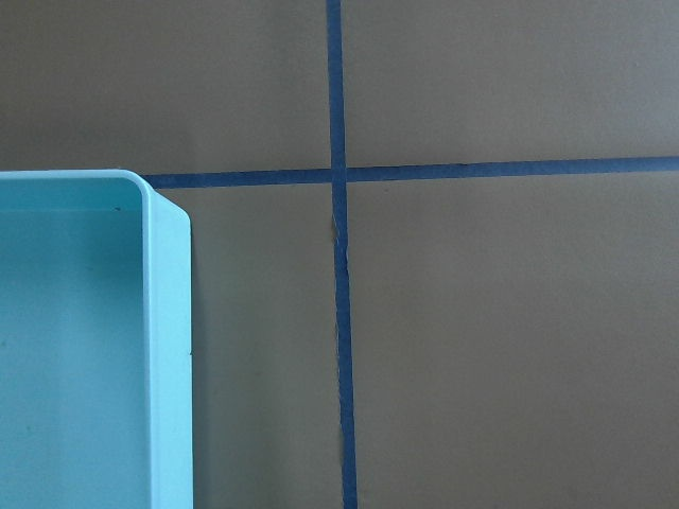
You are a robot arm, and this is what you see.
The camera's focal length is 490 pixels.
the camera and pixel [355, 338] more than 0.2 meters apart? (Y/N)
Y

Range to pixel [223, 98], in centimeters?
Maybe 35.2 centimeters.

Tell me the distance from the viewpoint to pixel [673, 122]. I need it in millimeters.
Its depth is about 357 millimeters.

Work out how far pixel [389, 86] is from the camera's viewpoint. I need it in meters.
0.353 meters.

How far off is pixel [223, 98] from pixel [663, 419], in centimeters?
Just about 39.7 centimeters.

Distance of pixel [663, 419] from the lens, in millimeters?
About 357 millimeters from the camera.

